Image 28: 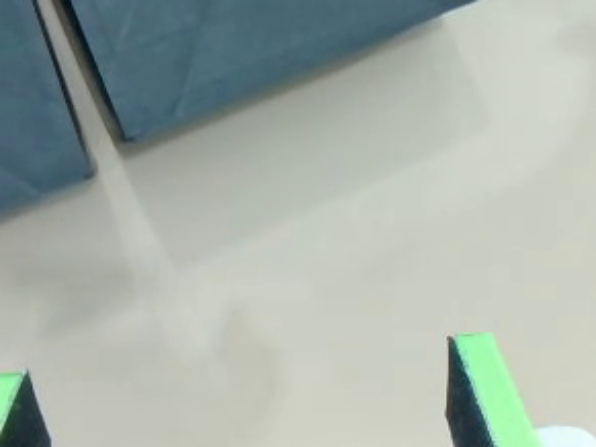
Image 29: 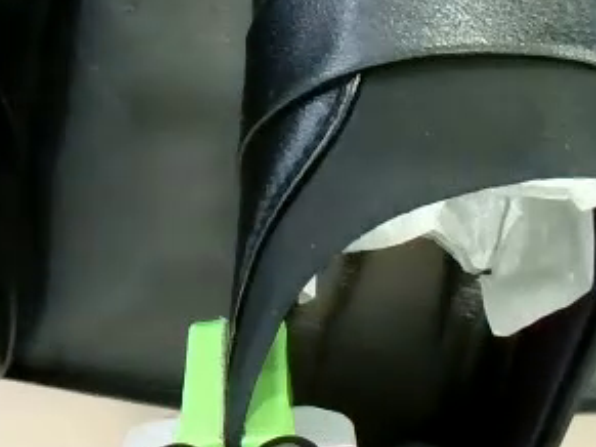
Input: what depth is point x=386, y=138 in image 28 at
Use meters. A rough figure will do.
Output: 0.44
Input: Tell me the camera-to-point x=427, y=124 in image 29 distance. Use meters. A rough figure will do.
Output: 0.10
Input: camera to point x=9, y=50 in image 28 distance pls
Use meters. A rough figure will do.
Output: 0.33
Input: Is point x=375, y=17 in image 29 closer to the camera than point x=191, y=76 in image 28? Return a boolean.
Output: true
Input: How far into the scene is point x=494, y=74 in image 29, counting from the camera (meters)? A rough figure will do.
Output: 0.10
